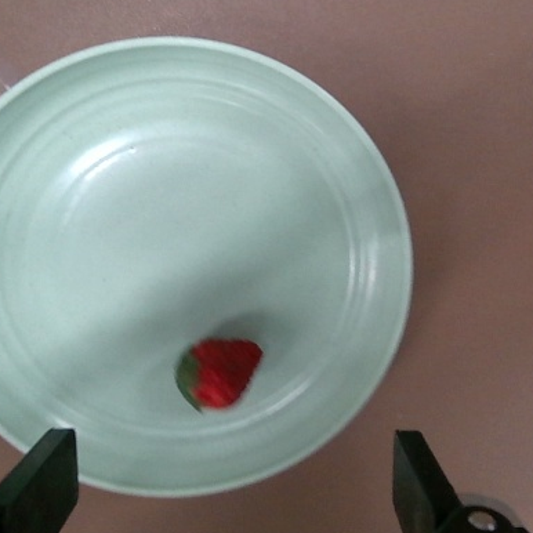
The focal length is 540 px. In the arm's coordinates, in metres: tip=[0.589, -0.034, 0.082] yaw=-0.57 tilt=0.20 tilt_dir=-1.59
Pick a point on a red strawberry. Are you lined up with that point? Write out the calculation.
Red strawberry: at (213, 374)
Where the gripper would land: (228, 327)
Offset right in the image: about -0.007 m
Offset up in the image: about -0.011 m
Image right, in the arm's axes = (cos(yaw), sin(yaw)) = (cos(-0.57), sin(-0.57)) = (0.842, -0.540)
Image up, in the arm's axes = (-sin(yaw), cos(yaw)) = (0.540, 0.842)
Move = offset right * image right + offset up * image up = -0.007 * (0.842, -0.540) + (-0.011) * (0.540, 0.842) = (-0.012, -0.005) m
Goal = tip + move = (0.589, -0.034) + (-0.012, -0.005) = (0.577, -0.039) m
Length of the move = sqrt((-0.012)^2 + (-0.005)^2) = 0.013 m
Lined up (within 0.02 m)? 0.013 < 0.02, so yes
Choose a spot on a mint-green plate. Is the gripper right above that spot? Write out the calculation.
Mint-green plate: at (160, 195)
Where the gripper would land: (228, 327)
Offset right in the image: about -0.026 m
Offset up in the image: about 0.062 m
Image right, in the arm's axes = (cos(yaw), sin(yaw)) = (cos(-0.57), sin(-0.57)) = (0.842, -0.540)
Image up, in the arm's axes = (-sin(yaw), cos(yaw)) = (0.540, 0.842)
Move = offset right * image right + offset up * image up = -0.026 * (0.842, -0.540) + 0.062 * (0.540, 0.842) = (0.012, 0.066) m
Goal = tip + move = (0.589, -0.034) + (0.012, 0.066) = (0.601, 0.032) m
Length of the move = sqrt(0.012^2 + 0.066^2) = 0.067 m
Lined up (within 0.02 m)? 0.067 >= 0.02, so no
